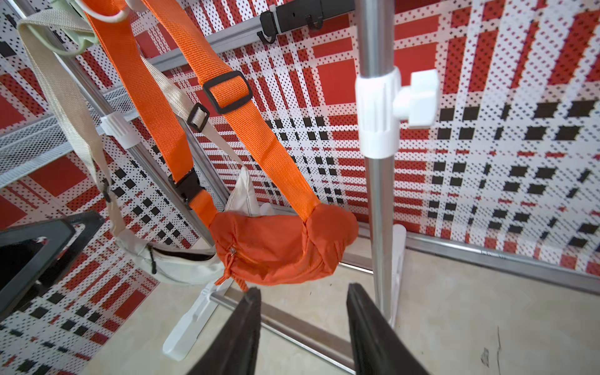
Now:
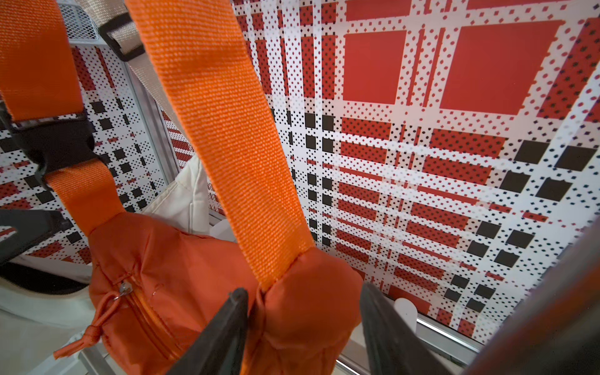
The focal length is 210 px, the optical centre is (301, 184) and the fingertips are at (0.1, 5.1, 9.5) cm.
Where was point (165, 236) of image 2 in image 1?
[241, 221]
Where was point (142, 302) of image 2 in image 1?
[243, 255]
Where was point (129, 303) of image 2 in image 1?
[237, 257]
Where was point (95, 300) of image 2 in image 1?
[222, 258]
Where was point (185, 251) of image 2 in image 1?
[254, 226]
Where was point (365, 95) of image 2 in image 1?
[339, 99]
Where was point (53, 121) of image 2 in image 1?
[185, 176]
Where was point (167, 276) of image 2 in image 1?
[250, 240]
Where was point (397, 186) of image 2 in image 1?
[376, 151]
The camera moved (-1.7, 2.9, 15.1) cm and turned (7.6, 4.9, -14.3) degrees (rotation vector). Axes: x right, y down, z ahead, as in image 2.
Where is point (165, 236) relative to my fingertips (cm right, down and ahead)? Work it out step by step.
Match in image 1: (241, 221)
Lens distortion: small
With the camera's turn undone = (241, 221) rotated by (-7.6, -4.9, 14.3) degrees = (208, 232)
Disparity in x = 208 − 165 = 43 px
Pixels from centre = 208 − 301 = -93 px
Depth = (focal length × move right − pixels from centre × move ahead) / disparity = (210 × (-1.7) − (-93) × 15.1) / 43 = (-357 − (-1404.3)) / 43 = 1047.3 / 43 = 24.4 cm
Right of the camera ≈ -15.9 cm
Down from the camera ≈ 5.6 cm
Offset = (right, down, depth) − fingertips = (-15.9, 5.6, 24.4) − (0.1, 5.1, 9.5) = (-16.0, 0.5, 14.9) cm
Between the fingers? no
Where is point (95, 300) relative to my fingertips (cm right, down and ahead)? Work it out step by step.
Match in image 1: (222, 258)
Lens distortion: small
With the camera's turn undone = (222, 258) rotated by (-7.6, -4.9, 14.3) degrees = (175, 268)
Disparity in x = 175 − 95 = 80 px
Pixels from centre = 175 − 301 = -126 px
Depth = (focal length × move right − pixels from centre × move ahead) / disparity = (210 × (-1.7) − (-126) × 15.1) / 80 = (-357 − (-1902.6)) / 80 = 1545.6 / 80 = 19.3 cm
Right of the camera ≈ -19.0 cm
Down from the camera ≈ 10.0 cm
Offset = (right, down, depth) − fingertips = (-19.0, 10.0, 19.3) − (0.1, 5.1, 9.5) = (-19.1, 4.9, 9.8) cm
Between the fingers? no
